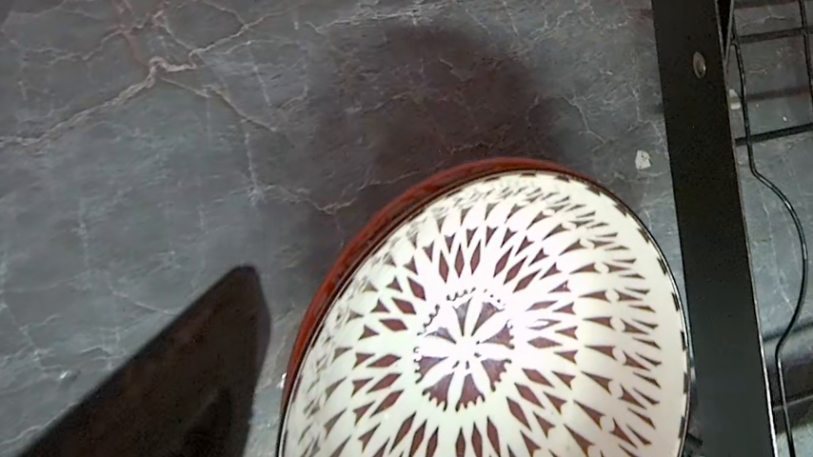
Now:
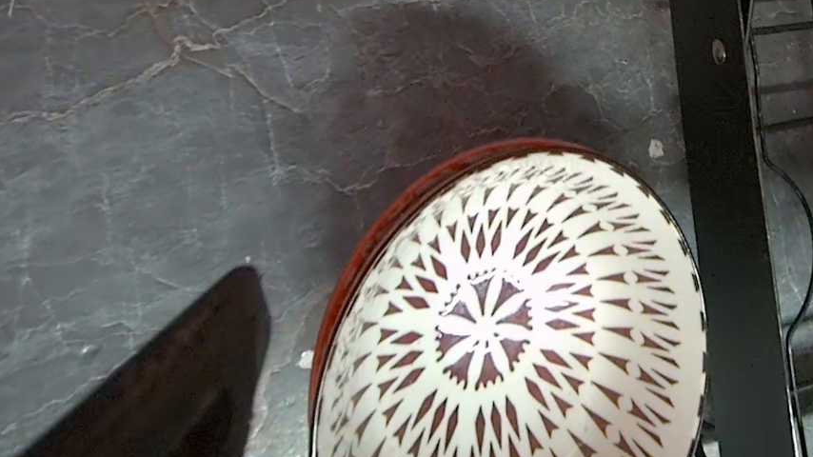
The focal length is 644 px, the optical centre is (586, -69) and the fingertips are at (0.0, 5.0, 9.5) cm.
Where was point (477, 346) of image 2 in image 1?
[457, 366]
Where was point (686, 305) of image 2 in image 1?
[667, 324]
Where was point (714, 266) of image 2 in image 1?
[700, 281]
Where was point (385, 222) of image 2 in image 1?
[356, 246]
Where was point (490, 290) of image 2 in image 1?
[471, 310]
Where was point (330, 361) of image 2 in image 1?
[296, 393]
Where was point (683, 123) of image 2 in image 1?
[667, 134]
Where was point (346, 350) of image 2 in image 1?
[316, 379]
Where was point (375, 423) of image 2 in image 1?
[350, 449]
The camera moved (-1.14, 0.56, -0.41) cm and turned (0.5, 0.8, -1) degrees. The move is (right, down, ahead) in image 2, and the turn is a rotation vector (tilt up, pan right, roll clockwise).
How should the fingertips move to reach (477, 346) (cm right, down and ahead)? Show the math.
Match in image 1: (457, 366)
Lens distortion: small
Without the rotation = (457, 366) rotated by (-0.5, -0.8, 1) degrees = (439, 373)
Shift in x = 439 - 477 = -38 px
Pixels from centre = 439 - 586 = -147 px
Depth = (focal length * move right - pixels from centre * move ahead) / shift = (644 * (-1.14) - (-147) * (-0.41)) / (-38) = (-734.16 - 60.27) / (-38) = -794.43 / (-38) = 20.9 cm
Right of the camera: about -3.5 cm
Down from the camera: about 12.6 cm
Offset = (right, down, depth) - fingertips = (-3.5, 12.6, 20.9) - (0.0, 5.0, 9.5) = (-3.5, 7.6, 11.4) cm
Would closing now pinch that exact spot? no
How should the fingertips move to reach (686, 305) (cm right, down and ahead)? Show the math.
Match in image 1: (667, 324)
Lens distortion: small
Without the rotation = (667, 324) rotated by (-0.5, -0.8, 1) degrees = (651, 332)
Shift in x = 651 - 686 = -35 px
Pixels from centre = 651 - 586 = 65 px
Depth = (focal length * move right - pixels from centre * move ahead) / shift = (644 * (-1.14) - 65 * (-0.41)) / (-35) = (-734.16 - (-26.65)) / (-35) = -707.51 / (-35) = 20.2 cm
Right of the camera: about 3.2 cm
Down from the camera: about 11.0 cm
Offset = (right, down, depth) - fingertips = (3.2, 11.0, 20.2) - (0.0, 5.0, 9.5) = (3.2, 6.0, 10.7) cm
Would closing now pinch that exact spot? no
